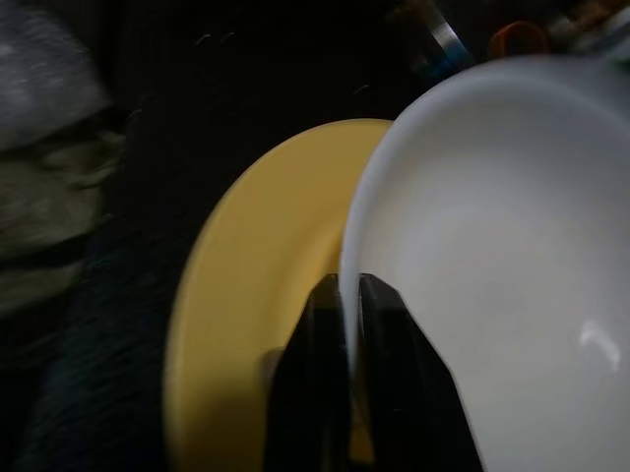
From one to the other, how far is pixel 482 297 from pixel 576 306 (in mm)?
39

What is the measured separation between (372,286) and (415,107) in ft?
0.155

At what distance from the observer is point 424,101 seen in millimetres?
104

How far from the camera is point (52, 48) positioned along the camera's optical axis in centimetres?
53.3

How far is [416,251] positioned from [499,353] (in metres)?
0.048

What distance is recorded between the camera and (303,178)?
0.153m

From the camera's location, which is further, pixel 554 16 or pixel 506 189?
pixel 554 16

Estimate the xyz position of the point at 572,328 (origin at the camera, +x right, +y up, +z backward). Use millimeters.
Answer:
(95, -38, -147)

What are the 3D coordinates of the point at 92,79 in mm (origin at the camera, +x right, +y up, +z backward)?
(-319, 210, -571)

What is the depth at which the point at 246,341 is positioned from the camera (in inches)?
4.90

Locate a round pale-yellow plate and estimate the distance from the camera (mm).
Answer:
(257, 286), 132 mm

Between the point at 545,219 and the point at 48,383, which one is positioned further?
the point at 545,219

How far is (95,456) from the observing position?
106mm

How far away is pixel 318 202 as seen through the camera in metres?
0.151

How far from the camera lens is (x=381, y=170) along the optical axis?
0.364 ft

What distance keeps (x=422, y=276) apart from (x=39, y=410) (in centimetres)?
11.6

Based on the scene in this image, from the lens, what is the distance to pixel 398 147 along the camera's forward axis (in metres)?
0.110

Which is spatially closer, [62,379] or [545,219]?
[62,379]
